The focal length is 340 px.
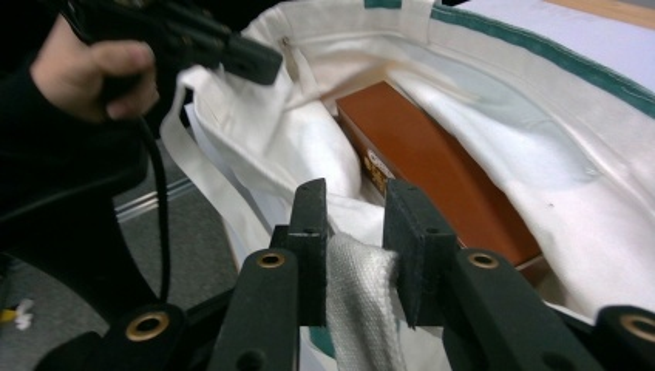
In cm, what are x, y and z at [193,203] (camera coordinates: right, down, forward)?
(-49.1, 6.7, 123.9)

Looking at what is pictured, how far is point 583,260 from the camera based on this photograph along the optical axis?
0.548 ft

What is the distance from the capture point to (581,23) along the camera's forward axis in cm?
40.5

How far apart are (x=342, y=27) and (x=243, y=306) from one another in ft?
0.917

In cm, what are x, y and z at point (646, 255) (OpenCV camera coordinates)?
(16.1, 3.6, 16.8)

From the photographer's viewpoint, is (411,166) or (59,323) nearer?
(411,166)

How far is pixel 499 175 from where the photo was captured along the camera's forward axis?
0.196 meters

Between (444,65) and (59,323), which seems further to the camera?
(59,323)

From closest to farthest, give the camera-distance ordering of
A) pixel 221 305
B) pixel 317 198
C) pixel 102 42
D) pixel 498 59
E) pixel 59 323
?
pixel 221 305, pixel 317 198, pixel 102 42, pixel 498 59, pixel 59 323

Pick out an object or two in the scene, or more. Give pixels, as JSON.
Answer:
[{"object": "woven strap", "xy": [359, 302]}]

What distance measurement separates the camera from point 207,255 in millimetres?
1070

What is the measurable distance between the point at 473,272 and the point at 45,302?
1516 millimetres

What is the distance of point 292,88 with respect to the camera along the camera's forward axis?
303mm

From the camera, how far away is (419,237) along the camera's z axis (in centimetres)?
7.5

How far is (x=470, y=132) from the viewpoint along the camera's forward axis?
0.734 ft

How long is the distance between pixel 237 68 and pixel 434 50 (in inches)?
6.08

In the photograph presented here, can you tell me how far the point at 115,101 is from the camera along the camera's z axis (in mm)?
240
